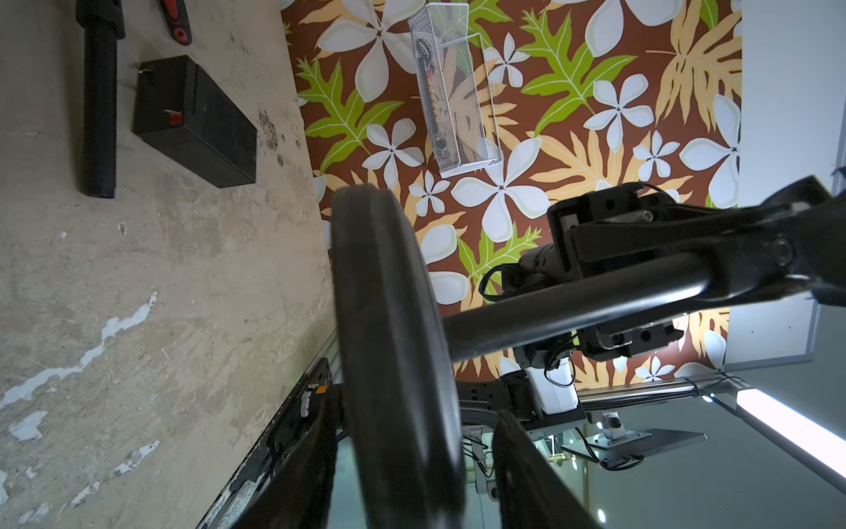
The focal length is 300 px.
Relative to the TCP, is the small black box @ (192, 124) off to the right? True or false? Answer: False
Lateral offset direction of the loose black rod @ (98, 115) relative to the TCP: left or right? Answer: Left, no doubt.
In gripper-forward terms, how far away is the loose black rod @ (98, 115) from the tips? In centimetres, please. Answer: I'd say 16.6cm.
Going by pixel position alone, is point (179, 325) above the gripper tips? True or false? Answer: True.
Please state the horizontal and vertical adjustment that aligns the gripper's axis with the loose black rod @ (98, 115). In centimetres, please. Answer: The gripper should go 22.6cm left and 7.9cm up.
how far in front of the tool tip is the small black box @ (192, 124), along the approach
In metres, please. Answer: 0.216m in the pointing direction.
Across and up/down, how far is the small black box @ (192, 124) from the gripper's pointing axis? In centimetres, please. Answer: Shift 19.7cm left and 7.1cm up.
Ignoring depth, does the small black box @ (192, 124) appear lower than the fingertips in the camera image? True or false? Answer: False.
